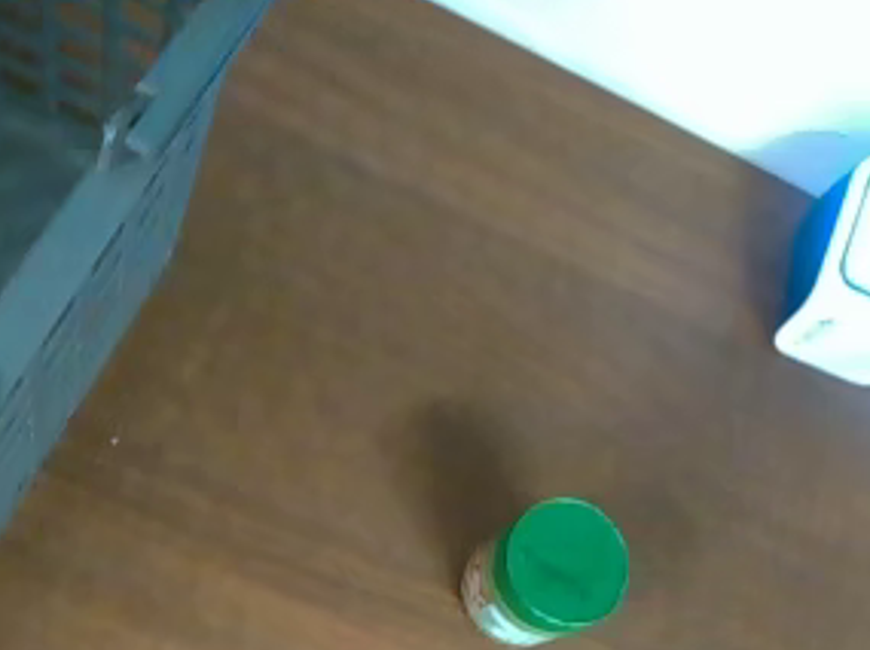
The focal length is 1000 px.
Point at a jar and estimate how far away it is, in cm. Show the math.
Pixel: (544, 578)
Endpoints: (509, 528), (585, 628)
Size in pixels = sqrt((585 - 509)^2 + (628 - 528)^2) = 126 px
Physical size: about 6.2 cm
Depth = focal length * physical size / size in pixels = 1000 * 6.2 / 126 = 49.2 cm
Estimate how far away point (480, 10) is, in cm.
70.5
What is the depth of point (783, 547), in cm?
64.2
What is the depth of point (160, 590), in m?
0.530
